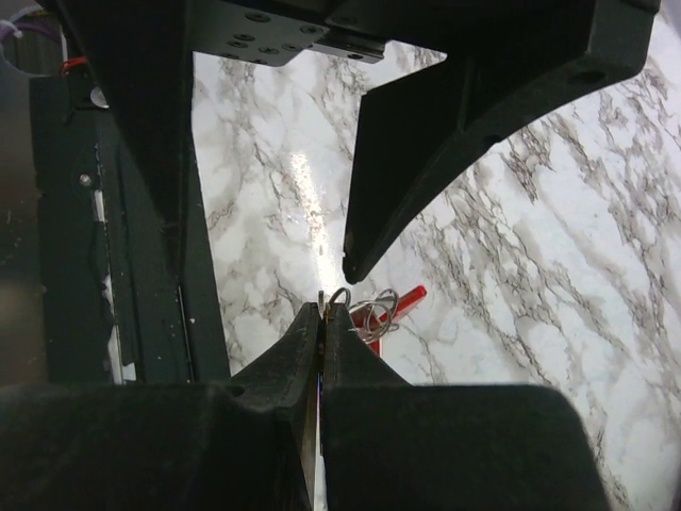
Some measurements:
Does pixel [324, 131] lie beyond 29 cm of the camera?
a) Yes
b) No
a)
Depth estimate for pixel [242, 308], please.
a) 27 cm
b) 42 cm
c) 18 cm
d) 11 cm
b)
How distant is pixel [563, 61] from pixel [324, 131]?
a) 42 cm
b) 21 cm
a)
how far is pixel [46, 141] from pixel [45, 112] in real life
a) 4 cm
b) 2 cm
a)
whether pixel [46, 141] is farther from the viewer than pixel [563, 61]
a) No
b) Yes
b)
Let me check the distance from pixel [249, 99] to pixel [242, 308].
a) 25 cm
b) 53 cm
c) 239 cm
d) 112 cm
a)
